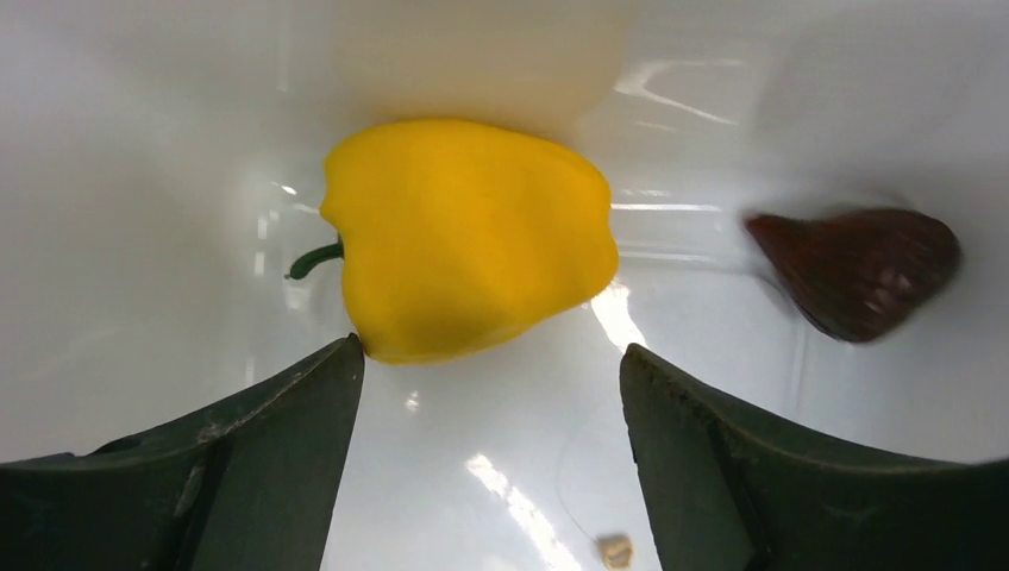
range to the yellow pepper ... 15 centimeters.
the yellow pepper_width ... 7 centimeters.
